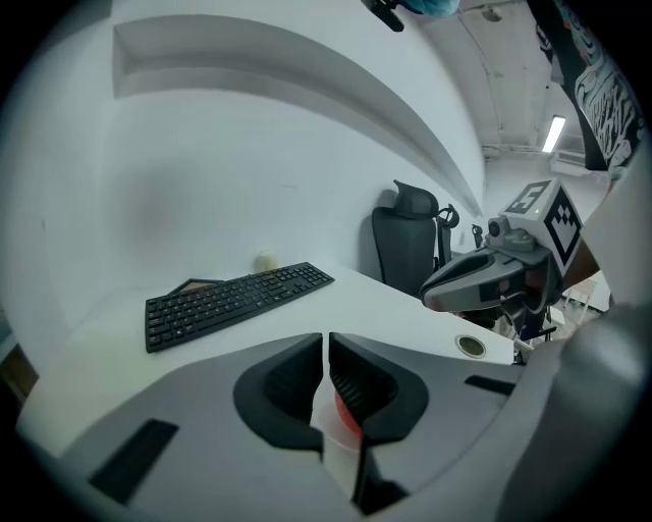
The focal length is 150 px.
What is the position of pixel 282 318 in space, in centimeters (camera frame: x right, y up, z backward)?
(-8.7, -11.8, -28.9)

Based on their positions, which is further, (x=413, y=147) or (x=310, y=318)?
(x=413, y=147)

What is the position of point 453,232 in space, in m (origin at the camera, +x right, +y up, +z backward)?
(1.648, 0.345, -1.648)

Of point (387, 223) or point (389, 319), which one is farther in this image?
point (387, 223)

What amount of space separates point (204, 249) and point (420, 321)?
60.2 cm

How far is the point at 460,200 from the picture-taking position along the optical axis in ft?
5.429

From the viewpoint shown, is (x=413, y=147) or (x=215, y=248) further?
(x=413, y=147)

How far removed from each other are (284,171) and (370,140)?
1.528ft

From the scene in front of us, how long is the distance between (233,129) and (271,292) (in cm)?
47.9

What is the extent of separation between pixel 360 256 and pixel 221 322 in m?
0.630

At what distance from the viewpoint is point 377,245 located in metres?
0.668

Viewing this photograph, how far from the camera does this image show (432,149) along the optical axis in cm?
81.6

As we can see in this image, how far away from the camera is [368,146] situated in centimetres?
60.6

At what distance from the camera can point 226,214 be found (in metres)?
0.393

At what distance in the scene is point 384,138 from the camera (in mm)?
647

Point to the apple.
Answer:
(346, 412)

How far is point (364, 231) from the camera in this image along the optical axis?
715mm

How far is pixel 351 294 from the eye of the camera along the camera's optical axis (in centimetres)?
41.1
